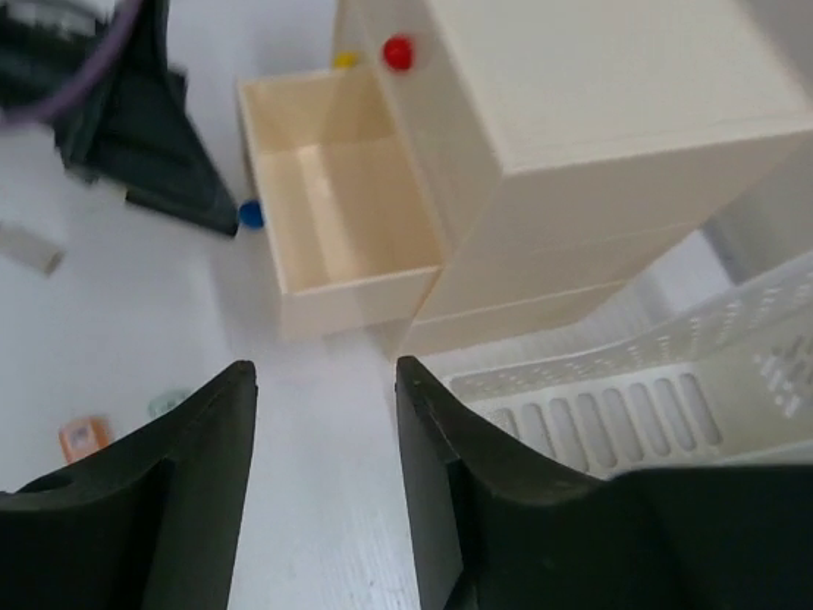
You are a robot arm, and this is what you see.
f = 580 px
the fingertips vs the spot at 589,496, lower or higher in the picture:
higher
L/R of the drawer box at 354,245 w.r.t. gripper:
right
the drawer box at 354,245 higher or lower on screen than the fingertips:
higher
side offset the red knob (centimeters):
3.4 right
